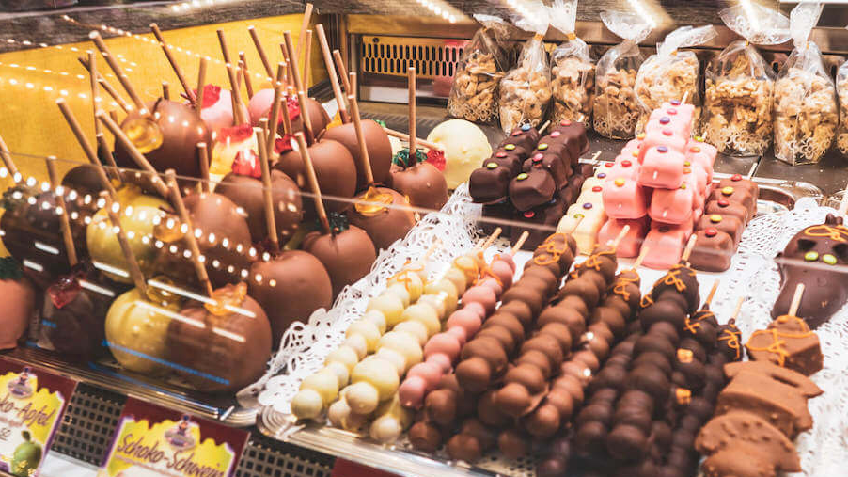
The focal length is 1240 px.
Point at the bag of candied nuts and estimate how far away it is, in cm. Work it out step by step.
Pixel: (744, 83)
Opposite edges: (730, 154), (757, 4)
Apparent size = √((757 - 730)² + (154 - 4)²) = 152 px
True size ≈ 17.9 cm
Depth = focal length · true size / apparent size = 1240 · 17.9 / 152 = 146.0 cm
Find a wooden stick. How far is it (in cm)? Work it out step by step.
Pixel: (188, 231)
Opposite edges: (167, 169), (210, 297)
Apparent size = √((210 - 167)² + (297 - 169)²) = 135 px
True size ≈ 10.3 cm
Depth = focal length · true size / apparent size = 1240 · 10.3 / 135 = 94.6 cm
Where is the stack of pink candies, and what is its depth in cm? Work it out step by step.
Pixel: (659, 186)
Opposite edges: (644, 263), (682, 103)
Apparent size = √((682 - 644)² + (263 - 103)²) = 164 px
True size ≈ 15.2 cm
Depth = focal length · true size / apparent size = 1240 · 15.2 / 164 = 114.9 cm
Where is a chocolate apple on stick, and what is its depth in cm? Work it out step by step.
Pixel: (215, 325)
Opposite edges: (170, 171), (232, 391)
Apparent size = √((232 - 170)² + (391 - 171)²) = 229 px
True size ≈ 17.5 cm
Depth = focal length · true size / apparent size = 1240 · 17.5 / 229 = 94.8 cm
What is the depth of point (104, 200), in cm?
99.6
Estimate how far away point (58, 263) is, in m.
1.023
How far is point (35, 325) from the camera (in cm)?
103.8
